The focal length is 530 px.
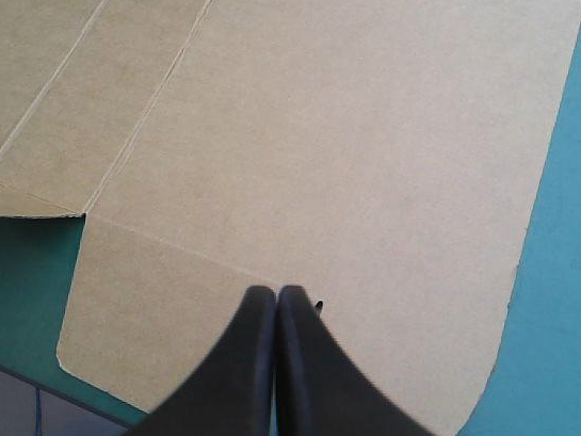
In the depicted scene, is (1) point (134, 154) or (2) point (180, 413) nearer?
(2) point (180, 413)

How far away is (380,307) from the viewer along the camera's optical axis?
1.056 ft

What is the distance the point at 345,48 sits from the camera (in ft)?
1.302

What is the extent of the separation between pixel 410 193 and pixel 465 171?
38 mm

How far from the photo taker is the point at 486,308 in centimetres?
31.6

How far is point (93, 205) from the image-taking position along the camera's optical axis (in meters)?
0.369

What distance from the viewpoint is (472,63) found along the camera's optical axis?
1.245ft

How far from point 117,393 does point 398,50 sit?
30.3cm

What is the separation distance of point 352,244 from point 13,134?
0.273 meters

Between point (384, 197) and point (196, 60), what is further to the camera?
point (196, 60)

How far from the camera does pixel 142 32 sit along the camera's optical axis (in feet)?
1.400

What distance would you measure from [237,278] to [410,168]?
0.136 metres

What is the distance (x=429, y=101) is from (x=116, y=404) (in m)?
0.283

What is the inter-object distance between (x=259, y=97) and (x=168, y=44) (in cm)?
9.6

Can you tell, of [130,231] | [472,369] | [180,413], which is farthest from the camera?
[130,231]

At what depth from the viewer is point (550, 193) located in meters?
0.337

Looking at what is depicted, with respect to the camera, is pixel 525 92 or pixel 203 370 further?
pixel 525 92

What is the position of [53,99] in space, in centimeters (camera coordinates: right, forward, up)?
(-18.8, 40.9, 9.4)

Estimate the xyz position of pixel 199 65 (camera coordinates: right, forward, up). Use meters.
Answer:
(-0.072, 0.408, 0.120)

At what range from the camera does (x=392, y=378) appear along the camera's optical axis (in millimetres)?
307

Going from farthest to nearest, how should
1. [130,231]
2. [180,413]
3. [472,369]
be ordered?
[130,231] > [472,369] > [180,413]

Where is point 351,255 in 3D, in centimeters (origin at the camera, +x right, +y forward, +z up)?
(3.8, 33.6, -2.3)

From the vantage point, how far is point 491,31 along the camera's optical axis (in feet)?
1.274
